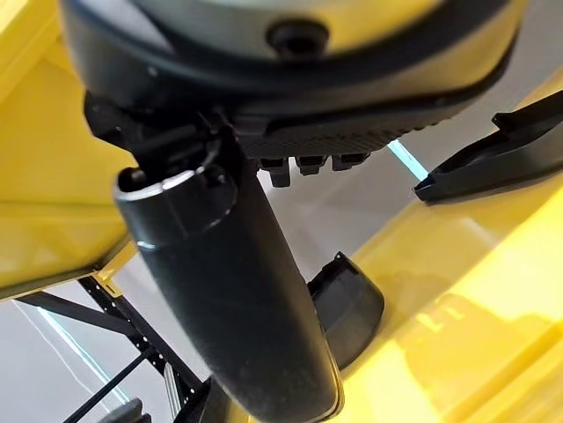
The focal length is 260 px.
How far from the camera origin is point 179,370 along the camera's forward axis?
0.620m

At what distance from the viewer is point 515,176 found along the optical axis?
28.2 centimetres

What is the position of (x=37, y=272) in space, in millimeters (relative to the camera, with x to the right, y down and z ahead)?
(-403, 85, 437)

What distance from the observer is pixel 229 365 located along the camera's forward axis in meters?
0.070

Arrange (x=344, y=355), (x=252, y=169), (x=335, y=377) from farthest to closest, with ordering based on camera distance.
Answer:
(x=344, y=355) → (x=335, y=377) → (x=252, y=169)

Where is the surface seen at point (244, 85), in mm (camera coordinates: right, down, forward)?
(-7, -26, 50)

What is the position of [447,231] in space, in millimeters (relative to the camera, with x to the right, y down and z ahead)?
(213, 13, 340)

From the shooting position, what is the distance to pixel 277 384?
0.247ft

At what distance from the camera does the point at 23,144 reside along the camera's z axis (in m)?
0.236

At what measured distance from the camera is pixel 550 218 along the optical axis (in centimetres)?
21.9

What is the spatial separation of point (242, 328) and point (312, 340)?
0.91 inches

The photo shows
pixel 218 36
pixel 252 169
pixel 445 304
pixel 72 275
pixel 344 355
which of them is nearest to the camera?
pixel 218 36

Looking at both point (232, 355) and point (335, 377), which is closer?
point (232, 355)

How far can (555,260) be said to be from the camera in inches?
7.31

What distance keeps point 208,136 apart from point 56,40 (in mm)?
217

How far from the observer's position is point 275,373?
0.241 feet

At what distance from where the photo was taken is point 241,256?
0.199 ft

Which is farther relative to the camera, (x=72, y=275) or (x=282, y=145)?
(x=72, y=275)

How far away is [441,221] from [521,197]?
0.352 feet

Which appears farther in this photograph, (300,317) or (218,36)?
(300,317)

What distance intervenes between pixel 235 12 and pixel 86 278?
716 millimetres

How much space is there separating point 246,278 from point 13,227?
0.391 metres

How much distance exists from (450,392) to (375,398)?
0.209 feet
